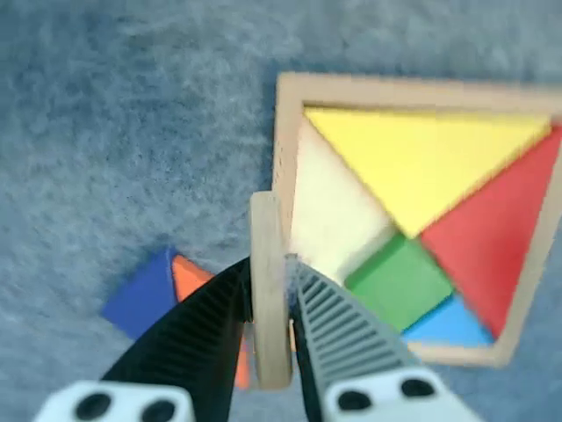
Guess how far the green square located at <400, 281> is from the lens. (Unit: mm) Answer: 173 millimetres
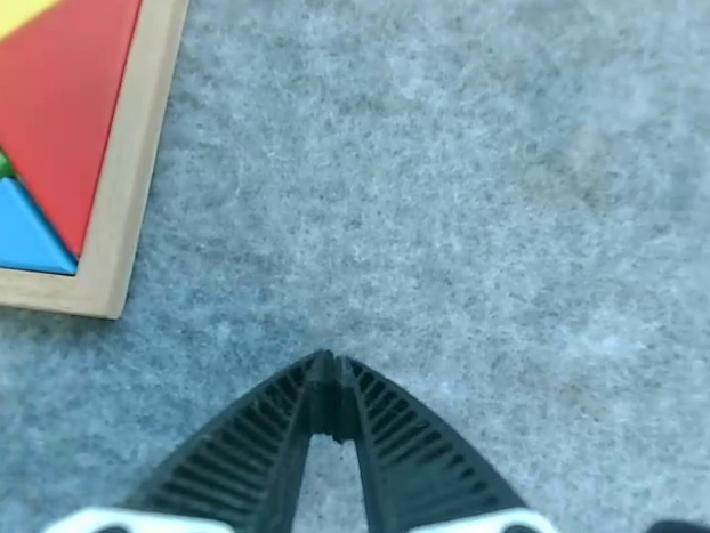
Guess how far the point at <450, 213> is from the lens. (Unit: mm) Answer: 147 millimetres
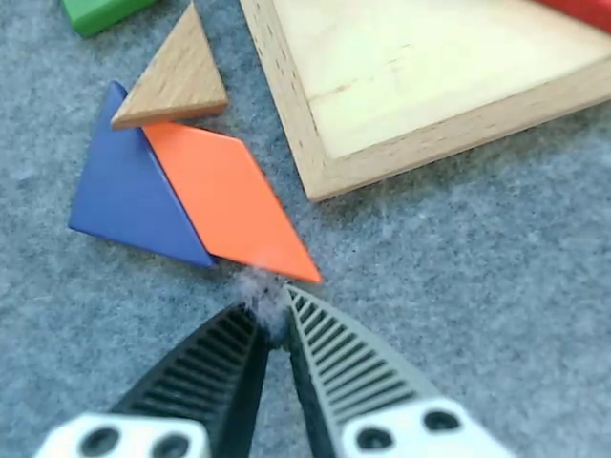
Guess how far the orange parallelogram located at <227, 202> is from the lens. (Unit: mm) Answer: 127 millimetres
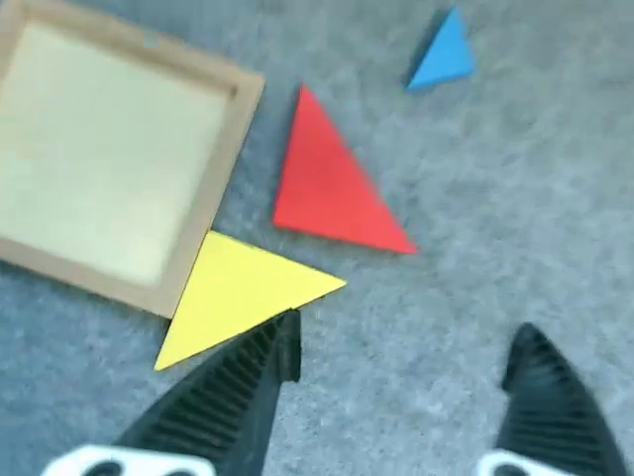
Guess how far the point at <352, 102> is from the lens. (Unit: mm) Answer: 220 millimetres
